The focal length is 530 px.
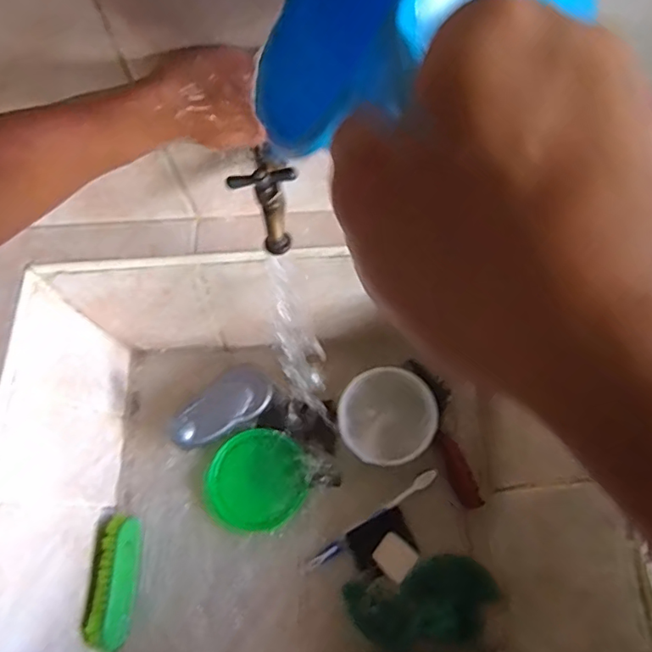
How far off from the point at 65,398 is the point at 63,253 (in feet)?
0.54

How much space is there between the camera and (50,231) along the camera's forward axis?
60.6 centimetres

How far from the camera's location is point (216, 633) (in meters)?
0.60

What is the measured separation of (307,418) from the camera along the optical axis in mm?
691

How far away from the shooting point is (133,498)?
66.7 centimetres

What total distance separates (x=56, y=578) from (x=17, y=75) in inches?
18.99

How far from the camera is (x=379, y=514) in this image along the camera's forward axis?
63.6cm

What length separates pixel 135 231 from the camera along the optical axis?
604mm

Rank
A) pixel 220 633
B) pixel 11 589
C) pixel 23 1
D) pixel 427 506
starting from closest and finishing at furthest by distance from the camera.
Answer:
pixel 23 1 → pixel 11 589 → pixel 220 633 → pixel 427 506

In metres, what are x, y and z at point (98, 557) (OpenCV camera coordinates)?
(-0.250, 0.254, 0.605)

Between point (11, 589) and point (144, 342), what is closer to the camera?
point (11, 589)

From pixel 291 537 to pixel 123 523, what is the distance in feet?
0.63

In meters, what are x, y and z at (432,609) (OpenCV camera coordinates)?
(0.117, 0.307, 0.592)

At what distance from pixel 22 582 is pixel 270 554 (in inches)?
9.88

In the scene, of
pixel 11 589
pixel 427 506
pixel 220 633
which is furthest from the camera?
pixel 427 506

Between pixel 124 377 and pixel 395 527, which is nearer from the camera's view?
pixel 395 527

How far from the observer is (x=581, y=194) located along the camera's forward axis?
78 mm

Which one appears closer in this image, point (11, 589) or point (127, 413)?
point (11, 589)

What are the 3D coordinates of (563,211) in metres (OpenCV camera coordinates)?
(0.036, -0.017, 0.078)

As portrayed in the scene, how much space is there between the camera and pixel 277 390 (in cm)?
69.1

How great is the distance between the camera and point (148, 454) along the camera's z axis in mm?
685

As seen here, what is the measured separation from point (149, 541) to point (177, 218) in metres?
0.38

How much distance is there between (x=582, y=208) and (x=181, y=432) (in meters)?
0.62
